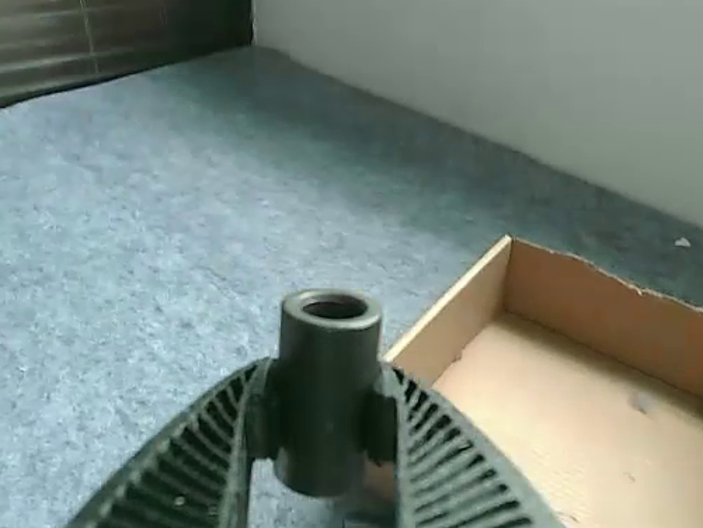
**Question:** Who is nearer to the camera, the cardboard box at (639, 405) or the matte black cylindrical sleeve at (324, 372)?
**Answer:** the matte black cylindrical sleeve

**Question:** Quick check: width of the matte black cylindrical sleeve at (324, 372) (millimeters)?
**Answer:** 17 millimeters

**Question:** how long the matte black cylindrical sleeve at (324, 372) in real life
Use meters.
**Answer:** 0.04 meters

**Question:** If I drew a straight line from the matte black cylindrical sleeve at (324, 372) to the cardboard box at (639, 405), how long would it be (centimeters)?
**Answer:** 26 centimeters

